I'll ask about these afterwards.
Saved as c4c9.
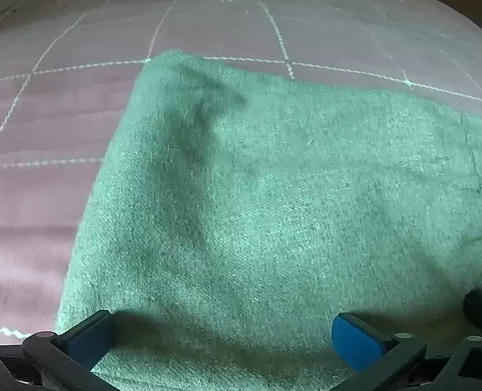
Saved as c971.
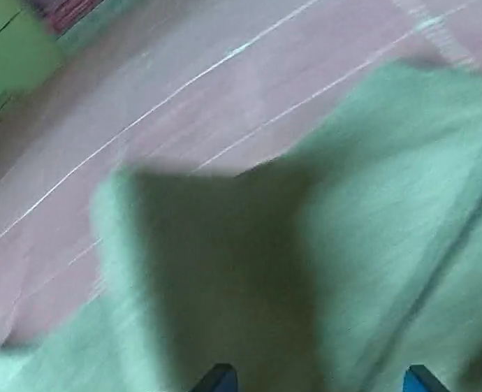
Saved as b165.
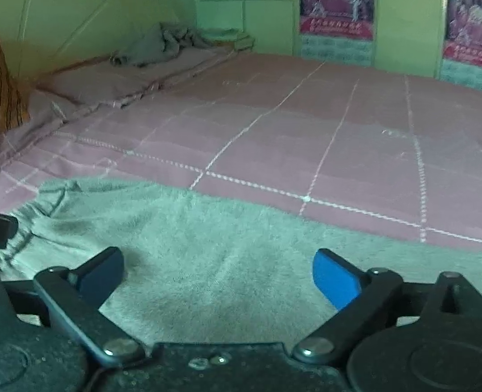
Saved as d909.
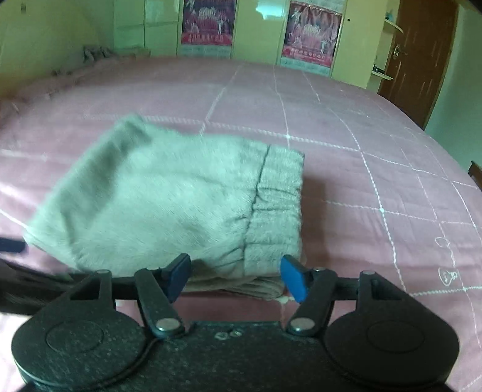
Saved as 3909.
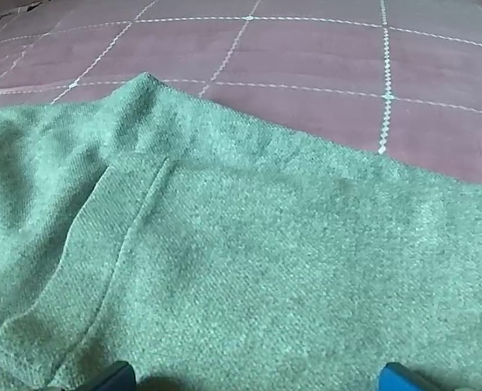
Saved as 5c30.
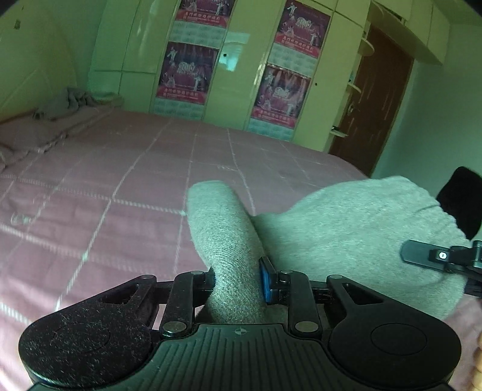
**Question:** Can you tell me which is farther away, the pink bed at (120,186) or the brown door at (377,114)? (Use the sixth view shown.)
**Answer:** the brown door

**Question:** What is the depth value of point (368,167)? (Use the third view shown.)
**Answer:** 51.7 centimeters

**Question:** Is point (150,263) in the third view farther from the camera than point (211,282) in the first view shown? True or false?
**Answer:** true

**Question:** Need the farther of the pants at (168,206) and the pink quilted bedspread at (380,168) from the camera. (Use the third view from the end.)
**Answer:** the pink quilted bedspread

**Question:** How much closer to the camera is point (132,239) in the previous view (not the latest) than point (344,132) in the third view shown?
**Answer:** 43.9 centimeters

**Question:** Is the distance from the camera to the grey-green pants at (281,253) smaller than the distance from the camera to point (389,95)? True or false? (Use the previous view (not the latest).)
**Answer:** true

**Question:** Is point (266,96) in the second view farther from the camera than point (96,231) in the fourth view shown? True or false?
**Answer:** true

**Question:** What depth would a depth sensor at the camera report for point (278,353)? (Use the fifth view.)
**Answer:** 14.7 centimeters

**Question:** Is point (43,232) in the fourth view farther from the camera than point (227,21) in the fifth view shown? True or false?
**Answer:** false

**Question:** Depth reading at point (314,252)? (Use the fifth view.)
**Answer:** 18.1 centimeters

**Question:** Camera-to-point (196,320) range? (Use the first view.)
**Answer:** 15.1 centimeters

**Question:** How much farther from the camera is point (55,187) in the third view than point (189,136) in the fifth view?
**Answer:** 18.5 centimeters

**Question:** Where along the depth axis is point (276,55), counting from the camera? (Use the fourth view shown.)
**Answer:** 153.0 centimeters

